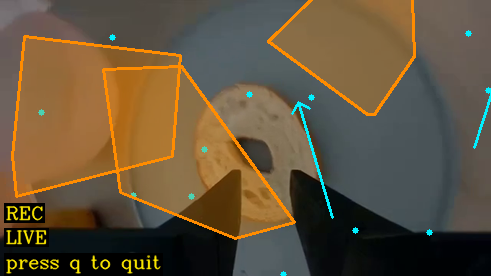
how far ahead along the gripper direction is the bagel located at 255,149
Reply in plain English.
I'd say 8.9 centimetres.
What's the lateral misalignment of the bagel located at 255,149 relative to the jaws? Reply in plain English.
Looks like 0.4 centimetres left.
